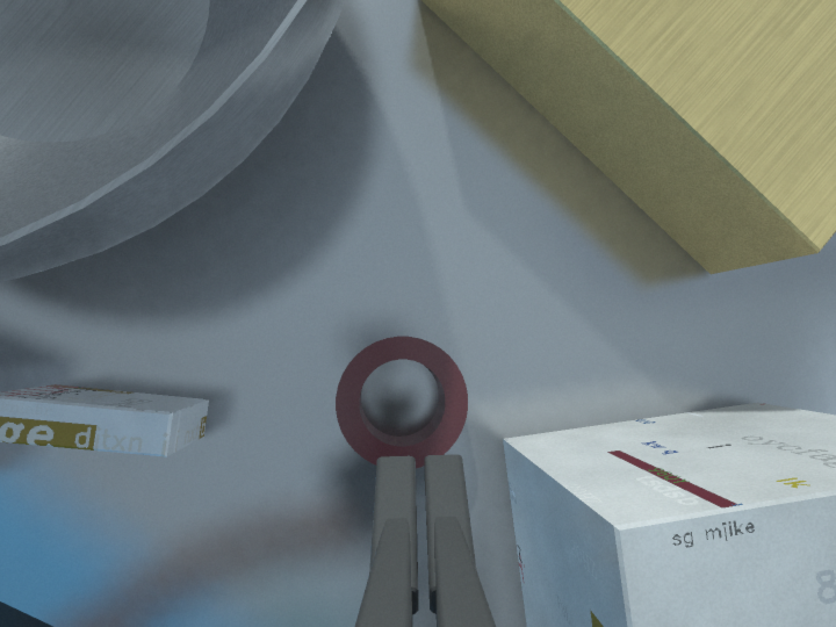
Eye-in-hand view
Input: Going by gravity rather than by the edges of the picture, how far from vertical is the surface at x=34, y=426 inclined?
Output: Approx. 90°
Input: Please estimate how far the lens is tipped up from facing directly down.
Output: Approx. 6°
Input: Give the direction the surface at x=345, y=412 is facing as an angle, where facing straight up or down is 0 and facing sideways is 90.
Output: Approx. 0°
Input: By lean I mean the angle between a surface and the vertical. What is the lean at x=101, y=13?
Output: Approx. 90°
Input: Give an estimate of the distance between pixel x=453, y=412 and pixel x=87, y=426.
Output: Approx. 0.121m
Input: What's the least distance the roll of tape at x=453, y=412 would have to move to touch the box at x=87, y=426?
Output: Approx. 0.051m
